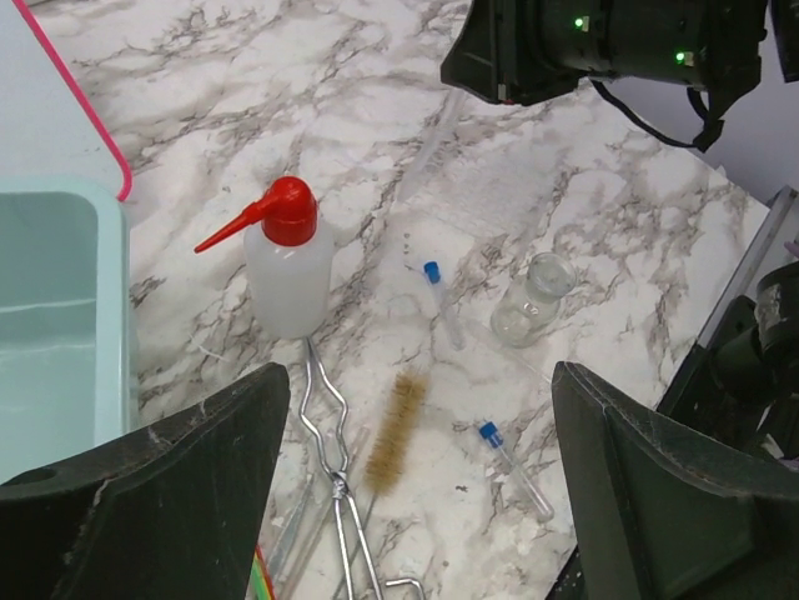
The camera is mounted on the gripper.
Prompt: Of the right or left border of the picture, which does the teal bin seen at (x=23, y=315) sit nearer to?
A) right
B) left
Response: B

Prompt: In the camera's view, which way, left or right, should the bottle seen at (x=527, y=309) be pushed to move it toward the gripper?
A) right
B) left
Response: B

